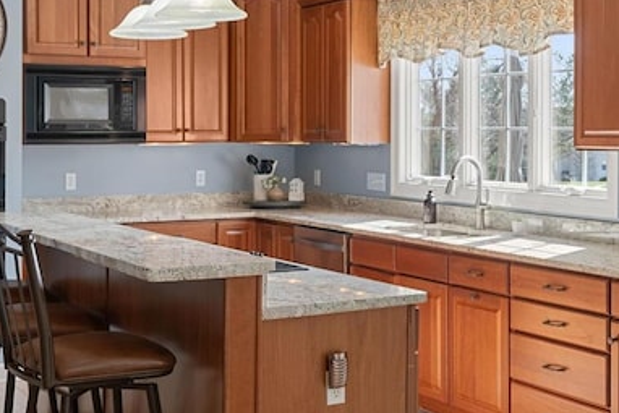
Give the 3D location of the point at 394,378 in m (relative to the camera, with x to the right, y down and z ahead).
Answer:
(0.27, 0.54, 3.28)

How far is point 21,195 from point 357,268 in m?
2.12

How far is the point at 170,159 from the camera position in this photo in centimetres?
713

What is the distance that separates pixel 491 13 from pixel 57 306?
108 inches

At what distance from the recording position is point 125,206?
22.8ft

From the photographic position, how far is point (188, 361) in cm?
323

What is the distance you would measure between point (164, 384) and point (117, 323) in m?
0.56

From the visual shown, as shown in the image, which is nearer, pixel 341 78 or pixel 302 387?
pixel 302 387

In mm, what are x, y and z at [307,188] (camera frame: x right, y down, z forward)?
(-17, -126, 7426)

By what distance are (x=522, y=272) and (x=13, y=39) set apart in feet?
10.6

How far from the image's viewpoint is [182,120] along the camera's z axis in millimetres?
6815

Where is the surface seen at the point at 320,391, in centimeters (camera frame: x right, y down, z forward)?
(3, 56, 315)

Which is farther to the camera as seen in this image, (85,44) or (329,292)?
(85,44)

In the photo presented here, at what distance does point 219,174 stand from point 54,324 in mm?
3630

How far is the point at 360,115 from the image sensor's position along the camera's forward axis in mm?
6351

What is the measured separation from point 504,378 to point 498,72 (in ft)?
6.05

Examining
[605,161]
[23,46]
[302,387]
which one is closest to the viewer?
[302,387]

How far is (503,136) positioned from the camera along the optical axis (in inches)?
222

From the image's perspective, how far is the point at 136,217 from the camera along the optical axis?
6371mm

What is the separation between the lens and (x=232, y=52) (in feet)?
22.6

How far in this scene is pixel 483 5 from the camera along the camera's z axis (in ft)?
17.9

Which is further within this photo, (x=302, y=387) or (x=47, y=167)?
(x=47, y=167)

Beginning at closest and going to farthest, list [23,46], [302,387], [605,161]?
1. [302,387]
2. [605,161]
3. [23,46]
